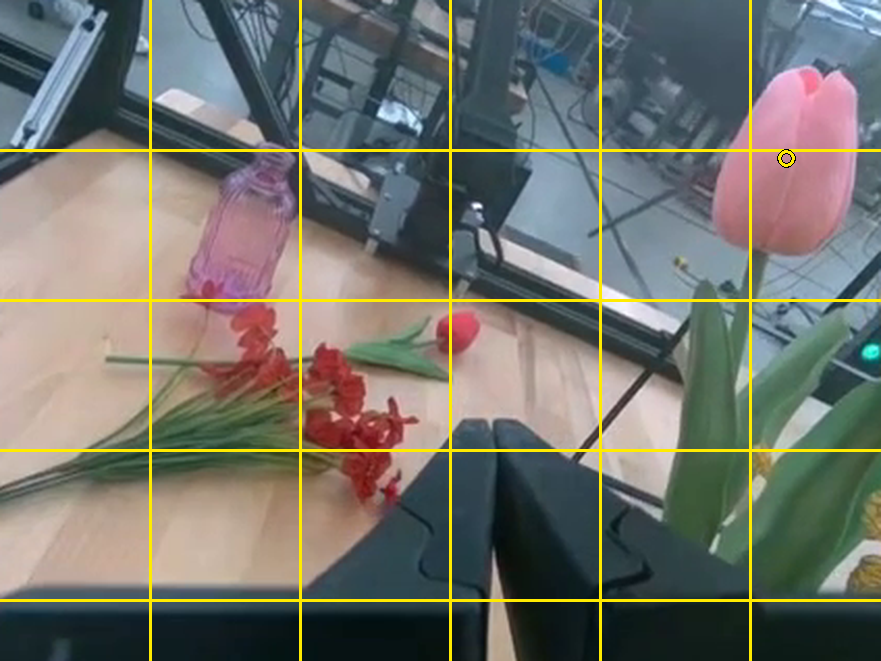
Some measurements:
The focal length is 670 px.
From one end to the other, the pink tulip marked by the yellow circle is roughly 48 mm.
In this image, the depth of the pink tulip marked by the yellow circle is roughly 159 mm.
